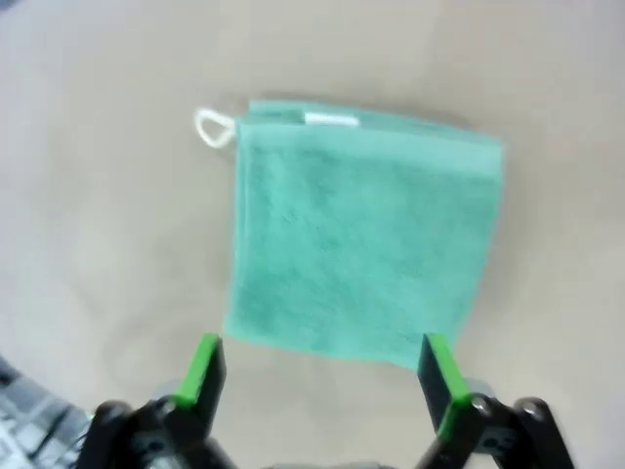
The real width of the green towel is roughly 19 centimetres.
